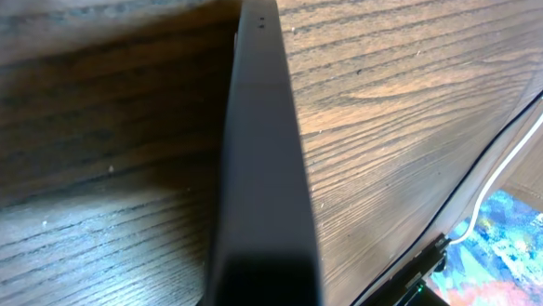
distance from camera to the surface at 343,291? 0.315 m
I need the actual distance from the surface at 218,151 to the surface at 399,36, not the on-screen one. 0.088 m
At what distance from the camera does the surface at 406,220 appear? 0.315 m
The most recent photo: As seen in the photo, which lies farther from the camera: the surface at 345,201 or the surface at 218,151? The surface at 345,201
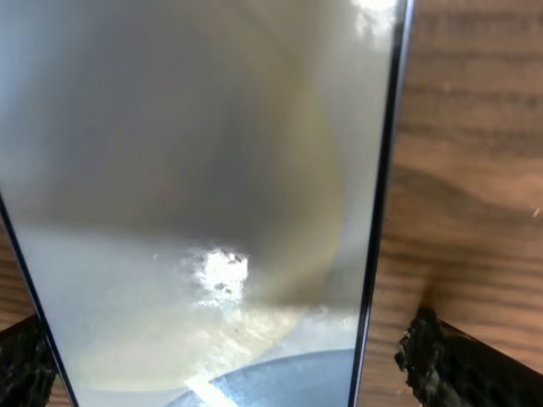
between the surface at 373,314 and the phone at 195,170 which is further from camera The surface at 373,314
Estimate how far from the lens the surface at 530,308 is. 0.099 m
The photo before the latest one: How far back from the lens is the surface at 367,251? 0.290 m
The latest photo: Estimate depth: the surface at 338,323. 0.096 m
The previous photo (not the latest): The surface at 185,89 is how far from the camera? 0.077 m
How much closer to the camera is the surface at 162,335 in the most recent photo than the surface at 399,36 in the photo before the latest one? 0.031 m
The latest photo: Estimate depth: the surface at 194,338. 0.094 m
